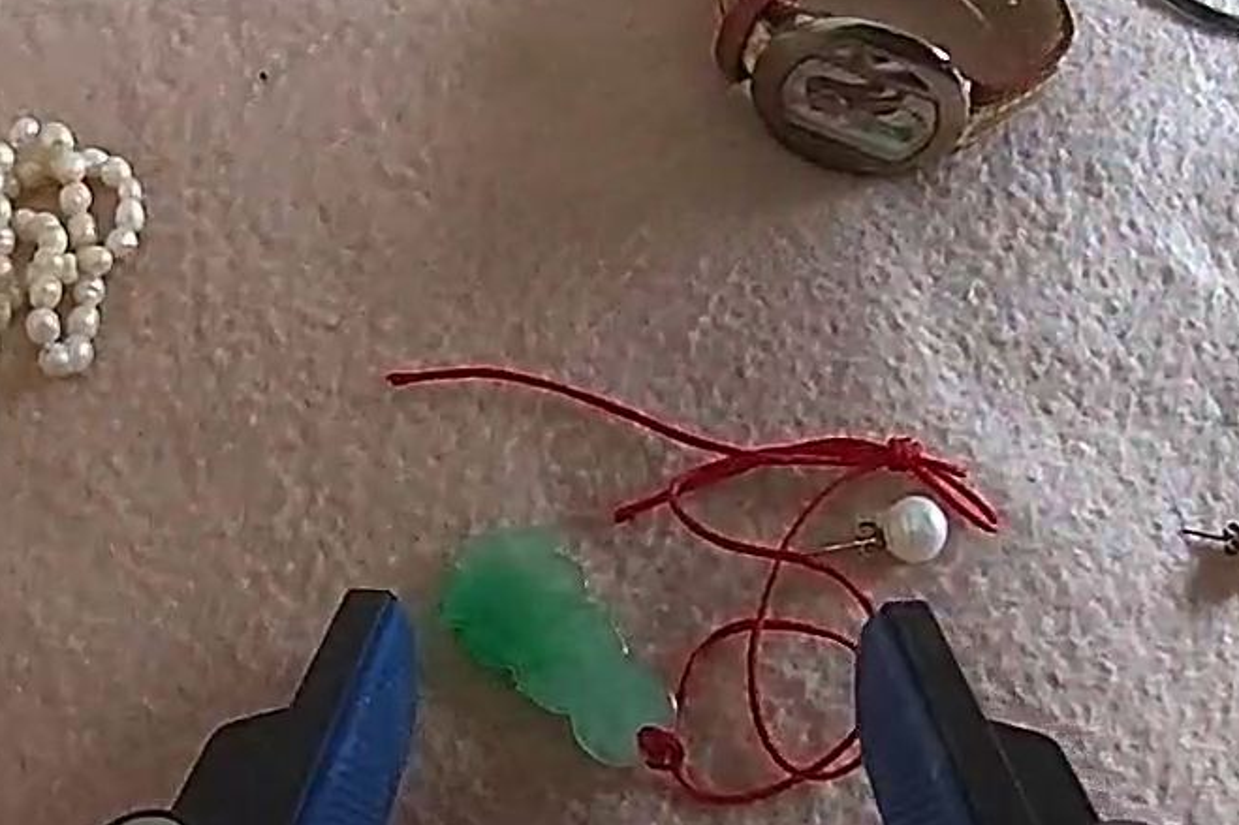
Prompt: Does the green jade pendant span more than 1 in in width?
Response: nope

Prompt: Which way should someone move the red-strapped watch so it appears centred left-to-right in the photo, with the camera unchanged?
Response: left

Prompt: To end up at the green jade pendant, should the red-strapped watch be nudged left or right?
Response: left

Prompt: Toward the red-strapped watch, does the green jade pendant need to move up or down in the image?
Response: up

